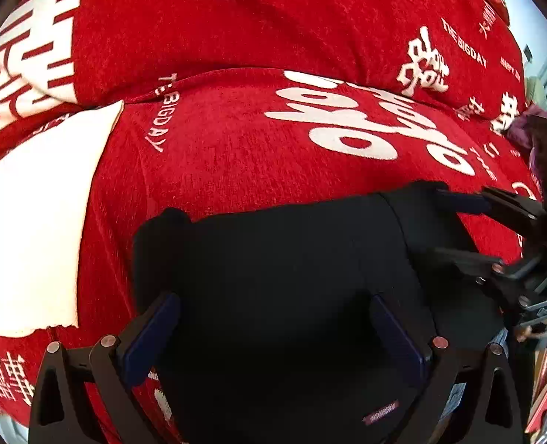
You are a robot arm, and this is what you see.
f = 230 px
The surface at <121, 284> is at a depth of 0.154 m.
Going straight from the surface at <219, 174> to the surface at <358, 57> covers 0.374 m.
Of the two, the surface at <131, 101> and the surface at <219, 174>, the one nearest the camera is the surface at <219, 174>.
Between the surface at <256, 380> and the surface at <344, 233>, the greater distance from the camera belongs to the surface at <344, 233>.
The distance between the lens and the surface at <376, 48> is 0.327 m.
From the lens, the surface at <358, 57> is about 0.342 m away.
